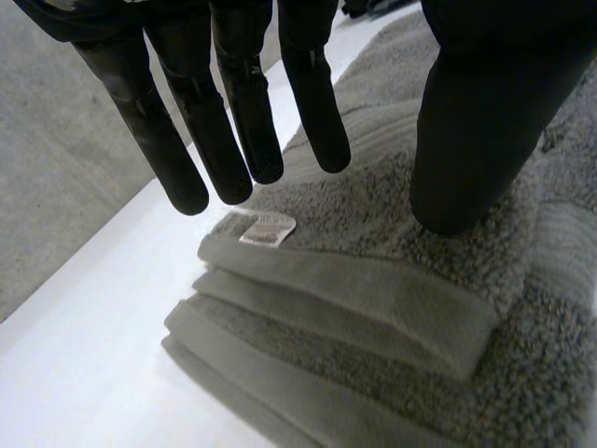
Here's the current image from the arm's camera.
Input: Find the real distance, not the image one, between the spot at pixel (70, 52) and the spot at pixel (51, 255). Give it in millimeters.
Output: 318 millimeters
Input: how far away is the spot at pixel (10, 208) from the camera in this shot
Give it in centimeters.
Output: 53.4 centimeters
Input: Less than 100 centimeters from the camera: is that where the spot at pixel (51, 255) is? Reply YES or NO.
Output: YES
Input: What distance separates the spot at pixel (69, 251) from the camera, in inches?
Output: 23.0 inches
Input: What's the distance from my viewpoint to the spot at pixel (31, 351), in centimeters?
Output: 36.4 centimeters
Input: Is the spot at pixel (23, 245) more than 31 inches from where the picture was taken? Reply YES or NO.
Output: NO
